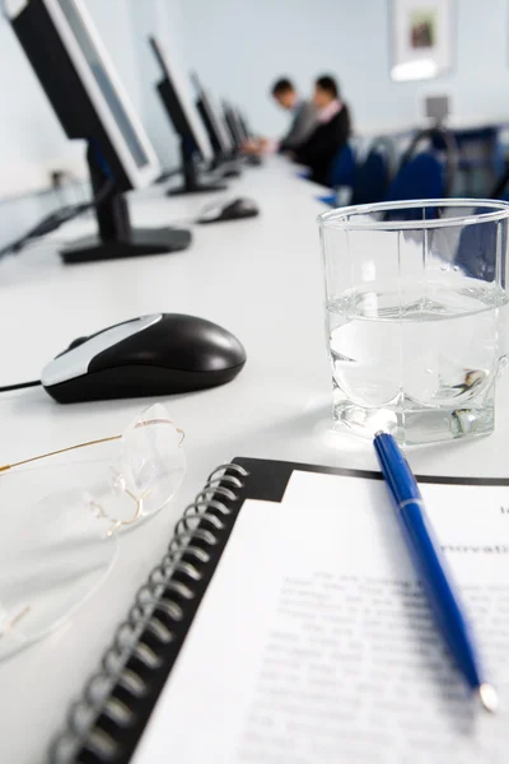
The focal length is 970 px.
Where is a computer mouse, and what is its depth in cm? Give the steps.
Position in the image: (145, 359)
Edge pixels: (41, 377), (242, 346)
Apparent size = √((242 - 41)² + (377 - 346)²) = 203 px
Real size ≈ 11.3 cm
Distance = focal length · real size / apparent size = 970 · 11.3 / 203 = 54.0 cm
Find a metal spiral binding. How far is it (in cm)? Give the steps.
Position in the image: (149, 624)
Edge pixels: (68, 762), (236, 466)
Apparent size = √((236 - 68)² + (762 - 466)²) = 340 px
Real size ≈ 14.0 cm
Distance = focal length · real size / apparent size = 970 · 14.0 / 340 = 39.9 cm
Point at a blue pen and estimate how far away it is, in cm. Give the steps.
Position in the image: (433, 565)
Edge pixels: (379, 433), (491, 711)
Apparent size = √((491 - 379)² + (711 - 433)²) = 300 px
Real size ≈ 12.4 cm
Distance = focal length · real size / apparent size = 970 · 12.4 / 300 = 40.1 cm
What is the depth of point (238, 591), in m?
0.412
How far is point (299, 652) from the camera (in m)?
0.392
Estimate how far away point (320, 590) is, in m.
0.411
